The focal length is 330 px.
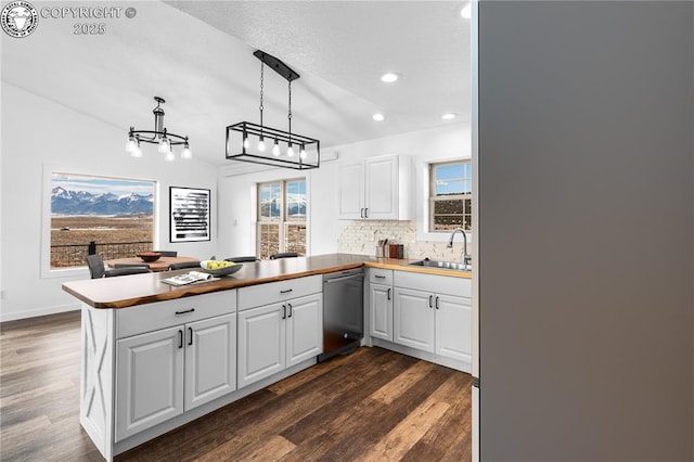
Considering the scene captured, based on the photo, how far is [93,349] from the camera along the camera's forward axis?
1.96m

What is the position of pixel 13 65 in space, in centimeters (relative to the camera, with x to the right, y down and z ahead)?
(-394, -196, 396)

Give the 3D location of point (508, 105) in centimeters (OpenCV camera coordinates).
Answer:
(35, -28, 74)

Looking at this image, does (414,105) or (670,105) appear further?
(414,105)

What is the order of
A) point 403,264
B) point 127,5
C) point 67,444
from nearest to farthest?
1. point 67,444
2. point 127,5
3. point 403,264

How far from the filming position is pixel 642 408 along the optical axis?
0.62m

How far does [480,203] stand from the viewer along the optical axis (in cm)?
78

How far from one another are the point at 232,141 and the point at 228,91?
54.3 inches

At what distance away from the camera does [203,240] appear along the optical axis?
21.5 feet

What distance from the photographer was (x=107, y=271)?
3273mm

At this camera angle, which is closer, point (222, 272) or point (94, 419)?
point (94, 419)

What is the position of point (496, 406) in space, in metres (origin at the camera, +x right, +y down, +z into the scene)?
(0.34, 0.40, 0.77)

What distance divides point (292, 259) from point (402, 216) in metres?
1.35

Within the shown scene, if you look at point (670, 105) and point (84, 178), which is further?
point (84, 178)

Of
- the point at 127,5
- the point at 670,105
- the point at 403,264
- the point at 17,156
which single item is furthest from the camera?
the point at 17,156

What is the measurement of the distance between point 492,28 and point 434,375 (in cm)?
278

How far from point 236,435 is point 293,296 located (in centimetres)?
106

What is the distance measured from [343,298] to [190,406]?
160cm

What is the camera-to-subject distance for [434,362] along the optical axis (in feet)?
10.4

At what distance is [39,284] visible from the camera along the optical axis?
4.69m

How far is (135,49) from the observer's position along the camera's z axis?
319 centimetres

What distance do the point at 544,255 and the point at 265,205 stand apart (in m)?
5.81

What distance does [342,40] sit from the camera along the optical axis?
2.00m
